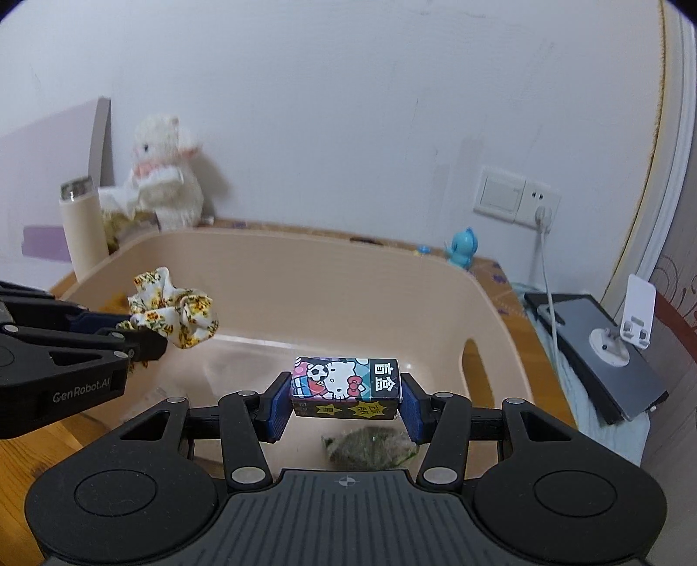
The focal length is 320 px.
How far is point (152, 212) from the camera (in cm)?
45.5
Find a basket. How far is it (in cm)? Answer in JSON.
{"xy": [305, 261], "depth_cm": 28.0}
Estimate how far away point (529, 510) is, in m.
0.04
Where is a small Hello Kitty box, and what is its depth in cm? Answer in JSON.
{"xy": [346, 385], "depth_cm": 12.7}
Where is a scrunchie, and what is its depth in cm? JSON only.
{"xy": [174, 316], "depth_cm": 17.9}
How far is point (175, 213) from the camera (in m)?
0.49
